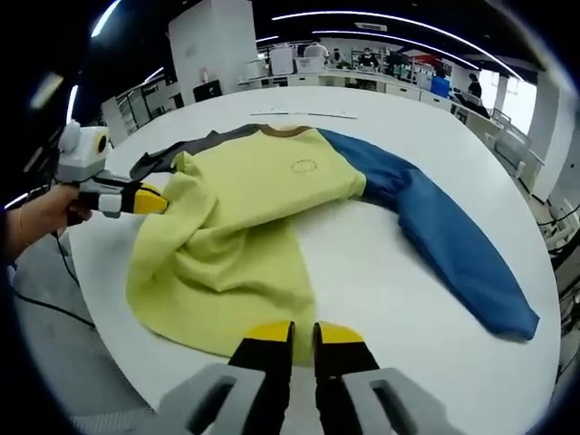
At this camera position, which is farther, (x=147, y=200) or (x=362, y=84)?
(x=362, y=84)

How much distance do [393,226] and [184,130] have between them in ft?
2.143

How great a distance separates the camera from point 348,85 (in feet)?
11.683

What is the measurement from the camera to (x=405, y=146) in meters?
0.284

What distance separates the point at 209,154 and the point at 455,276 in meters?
0.388

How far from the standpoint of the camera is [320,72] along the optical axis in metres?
1.714

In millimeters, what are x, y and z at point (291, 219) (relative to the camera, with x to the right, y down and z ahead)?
(-8, -13, 183)

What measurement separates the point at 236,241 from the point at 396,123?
453 mm

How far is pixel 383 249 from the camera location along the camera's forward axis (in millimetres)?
154

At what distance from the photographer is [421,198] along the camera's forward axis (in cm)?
16.5

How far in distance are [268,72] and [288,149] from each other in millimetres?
2578

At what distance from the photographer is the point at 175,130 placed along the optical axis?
53.2 centimetres

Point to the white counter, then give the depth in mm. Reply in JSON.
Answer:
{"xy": [400, 262], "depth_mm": 145}

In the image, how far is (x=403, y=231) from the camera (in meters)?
0.164

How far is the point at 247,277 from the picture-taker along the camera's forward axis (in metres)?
0.139

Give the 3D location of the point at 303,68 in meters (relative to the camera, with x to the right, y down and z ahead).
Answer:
(0.037, -1.972, 1.660)

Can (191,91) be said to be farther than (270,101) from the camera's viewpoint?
Yes

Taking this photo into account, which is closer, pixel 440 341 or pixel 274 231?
pixel 440 341
